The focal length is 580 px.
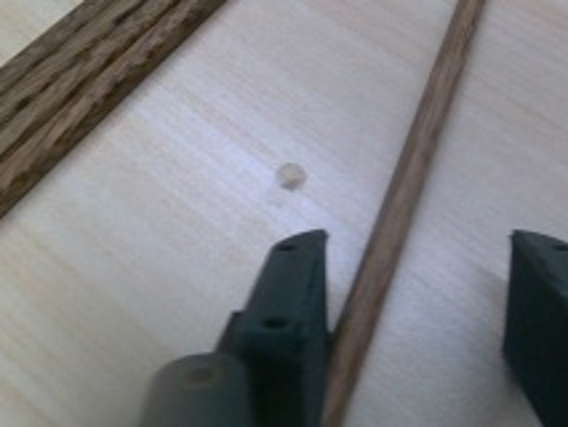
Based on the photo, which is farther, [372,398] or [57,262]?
[57,262]

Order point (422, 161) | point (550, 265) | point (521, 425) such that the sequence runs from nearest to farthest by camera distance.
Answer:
point (550, 265), point (521, 425), point (422, 161)

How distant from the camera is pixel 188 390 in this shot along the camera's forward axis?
6.6 centimetres

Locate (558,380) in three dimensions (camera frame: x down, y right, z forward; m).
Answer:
(0.022, 0.036, 0.071)

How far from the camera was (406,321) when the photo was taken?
0.110m

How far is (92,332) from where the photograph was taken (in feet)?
0.391

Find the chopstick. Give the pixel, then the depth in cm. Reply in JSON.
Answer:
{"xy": [430, 150], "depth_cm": 12.4}

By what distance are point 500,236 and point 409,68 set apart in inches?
1.79

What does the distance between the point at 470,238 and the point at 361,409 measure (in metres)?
0.041

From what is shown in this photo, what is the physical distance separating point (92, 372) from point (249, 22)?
0.284ft

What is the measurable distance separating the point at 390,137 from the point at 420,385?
0.054m

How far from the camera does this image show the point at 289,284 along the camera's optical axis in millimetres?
83

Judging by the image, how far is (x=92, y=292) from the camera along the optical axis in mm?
123

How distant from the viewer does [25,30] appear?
153 millimetres

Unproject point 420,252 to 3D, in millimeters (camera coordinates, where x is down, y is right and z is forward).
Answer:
(8, 28, 115)

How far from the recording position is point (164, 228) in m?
0.126

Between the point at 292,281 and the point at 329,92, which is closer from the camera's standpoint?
the point at 292,281

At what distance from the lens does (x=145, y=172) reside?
13.2 centimetres
